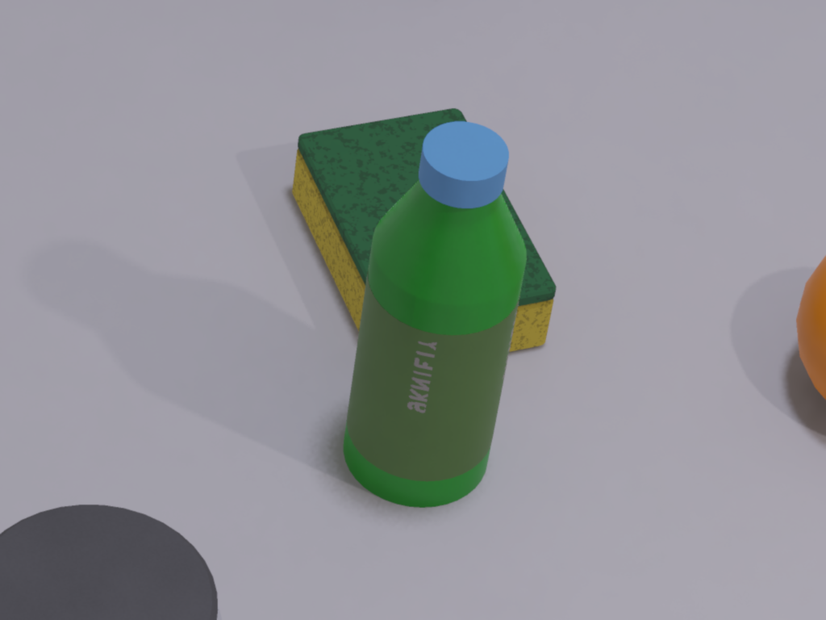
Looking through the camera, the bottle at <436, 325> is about 1.14 metres away.
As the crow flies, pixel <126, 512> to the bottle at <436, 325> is 0.15 metres.
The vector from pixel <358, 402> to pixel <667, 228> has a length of 0.20 metres.
